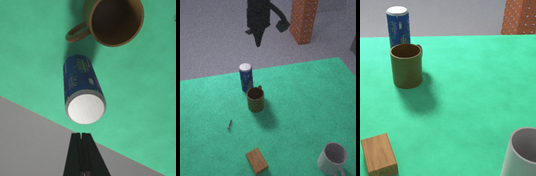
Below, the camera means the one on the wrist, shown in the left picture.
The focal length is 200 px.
The distance of the mug located at <109, 22> from the can located at <82, 91> is about 149 mm.
Comparing the mug located at <109, 22> and the can located at <82, 91>, the more distant object is the mug.
Judging by eye, the spot at <155, 174> is 2016 mm from the camera.
